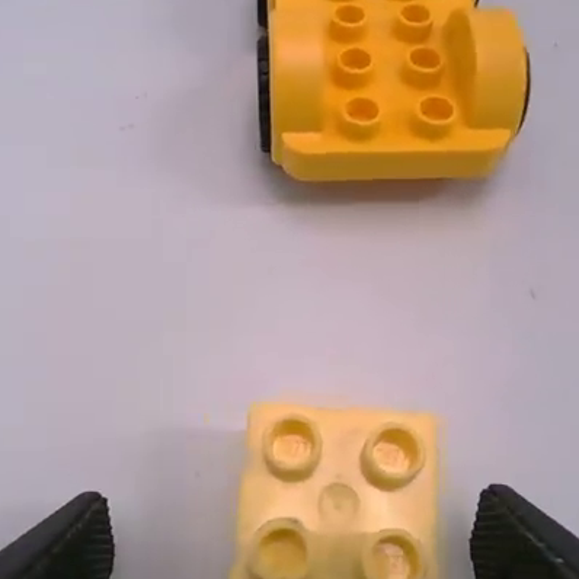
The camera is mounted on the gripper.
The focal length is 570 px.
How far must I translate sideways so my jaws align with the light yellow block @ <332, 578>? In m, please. Right: 0.005 m
